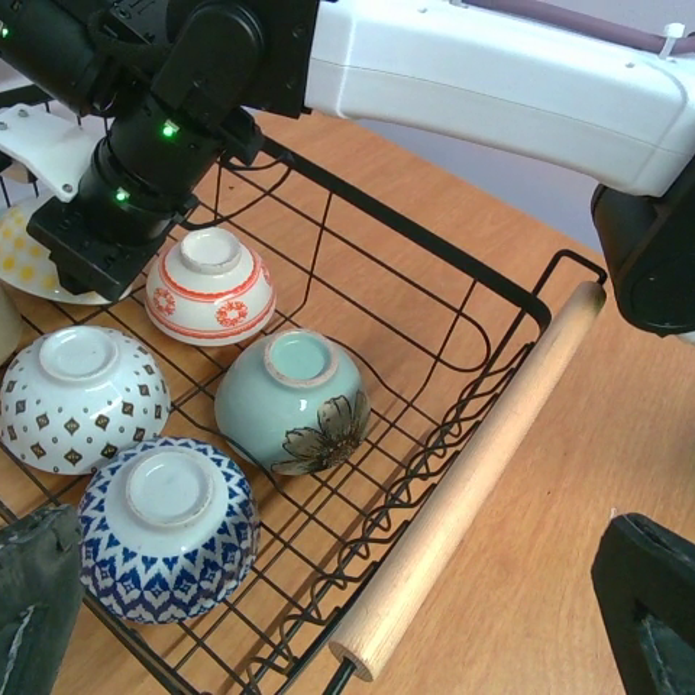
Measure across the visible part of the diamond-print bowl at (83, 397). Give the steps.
Physical span ≈ 11.2 cm
Edges: (1, 440), (151, 358)
Span in pixels = √((151 - 1)² + (440 - 358)²) = 171 px
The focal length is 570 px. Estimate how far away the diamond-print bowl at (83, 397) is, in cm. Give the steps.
Distance = focal length · physical span / span in pixels = 570 · 11.2 / 171 = 37.3 cm
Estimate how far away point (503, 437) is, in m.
0.242
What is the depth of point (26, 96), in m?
0.443
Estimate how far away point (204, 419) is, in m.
0.446
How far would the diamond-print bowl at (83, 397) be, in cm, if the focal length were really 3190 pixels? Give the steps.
Distance = focal length · physical span / span in pixels = 3190 · 11.2 / 171 = 208.9 cm
